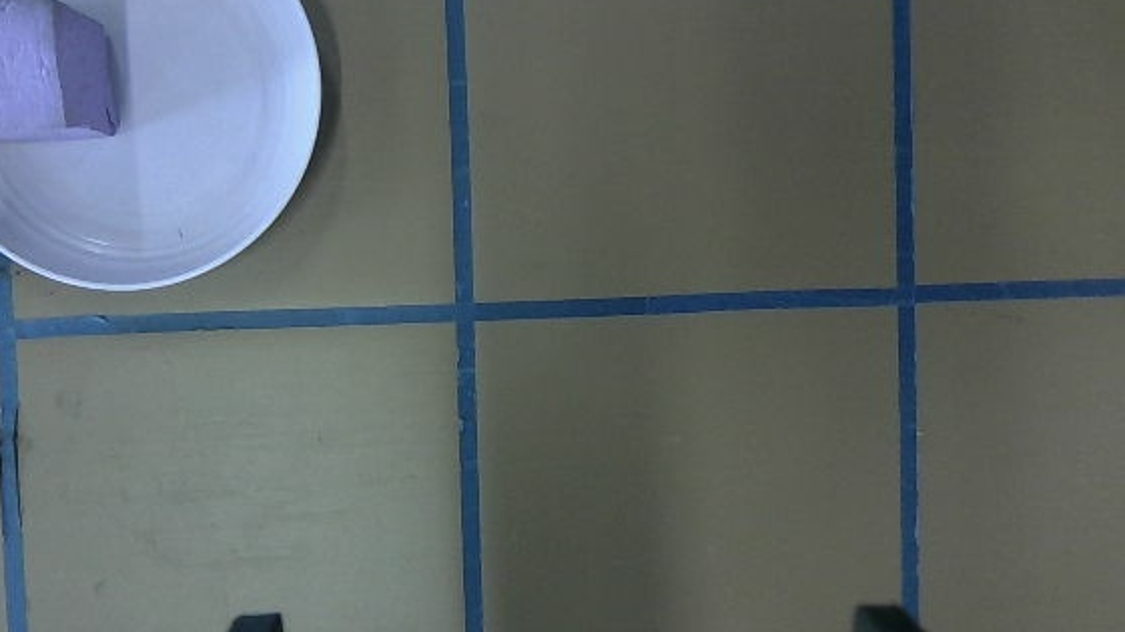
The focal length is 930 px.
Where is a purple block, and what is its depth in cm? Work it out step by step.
Position in the image: (13, 67)
Edge pixels: (19, 1), (19, 139)
Size in the image = 139 − 1 = 138 px
True size ≈ 6.2 cm
Distance = focal length × true size ÷ size in the image = 930 × 6.2 ÷ 138 = 41.8 cm
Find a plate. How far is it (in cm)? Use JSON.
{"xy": [137, 207], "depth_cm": 48.1}
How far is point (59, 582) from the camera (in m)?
0.49
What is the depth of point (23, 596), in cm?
48.5
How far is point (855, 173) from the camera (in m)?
0.50
